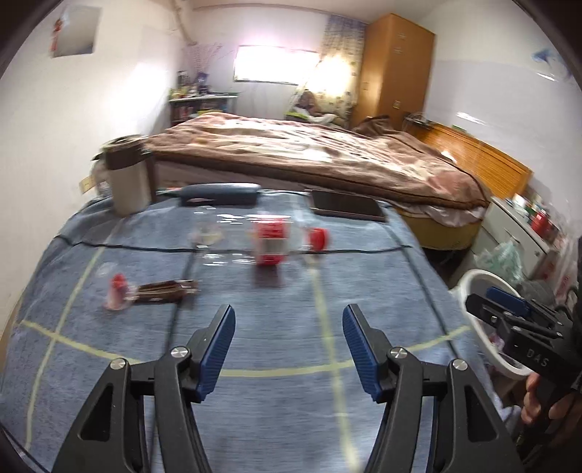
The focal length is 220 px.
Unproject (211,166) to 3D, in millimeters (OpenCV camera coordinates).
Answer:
(-237, -265, 636)

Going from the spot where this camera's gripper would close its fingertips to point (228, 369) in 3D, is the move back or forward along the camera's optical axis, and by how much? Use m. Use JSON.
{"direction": "forward", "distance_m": 0.039}

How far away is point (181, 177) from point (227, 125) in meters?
0.863

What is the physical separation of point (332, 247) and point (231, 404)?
0.790 ft

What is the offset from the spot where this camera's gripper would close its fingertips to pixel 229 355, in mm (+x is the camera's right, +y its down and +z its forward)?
(-52, 58, 50)

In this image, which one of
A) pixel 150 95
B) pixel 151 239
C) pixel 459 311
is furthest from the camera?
pixel 150 95

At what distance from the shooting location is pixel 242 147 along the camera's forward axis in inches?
34.16

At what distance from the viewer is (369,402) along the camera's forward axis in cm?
15.3

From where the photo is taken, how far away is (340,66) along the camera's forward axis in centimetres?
191.8

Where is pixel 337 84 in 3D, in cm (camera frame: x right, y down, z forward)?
(59.6, -199.4, 208.8)

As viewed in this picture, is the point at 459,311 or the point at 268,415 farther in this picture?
the point at 459,311

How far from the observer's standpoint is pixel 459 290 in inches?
11.31

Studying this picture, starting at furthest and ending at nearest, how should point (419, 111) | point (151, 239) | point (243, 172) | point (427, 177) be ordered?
point (419, 111) > point (427, 177) > point (243, 172) > point (151, 239)

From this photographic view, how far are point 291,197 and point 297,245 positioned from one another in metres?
0.136

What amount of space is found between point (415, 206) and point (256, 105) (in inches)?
93.30

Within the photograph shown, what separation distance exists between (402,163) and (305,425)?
1465mm

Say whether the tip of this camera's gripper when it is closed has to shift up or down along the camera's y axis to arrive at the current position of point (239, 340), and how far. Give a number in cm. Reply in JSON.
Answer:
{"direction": "down", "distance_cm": 4.8}

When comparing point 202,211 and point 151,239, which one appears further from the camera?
point 202,211

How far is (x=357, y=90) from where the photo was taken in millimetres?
2060

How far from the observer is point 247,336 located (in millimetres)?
199

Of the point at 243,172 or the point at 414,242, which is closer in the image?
the point at 414,242

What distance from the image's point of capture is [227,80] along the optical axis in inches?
80.56

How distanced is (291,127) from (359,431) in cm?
178.5

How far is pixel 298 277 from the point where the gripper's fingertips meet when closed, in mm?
138

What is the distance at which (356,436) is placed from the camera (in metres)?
0.128

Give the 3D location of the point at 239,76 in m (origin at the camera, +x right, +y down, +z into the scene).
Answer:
(-0.575, -2.095, 2.032)

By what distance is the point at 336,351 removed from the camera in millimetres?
197
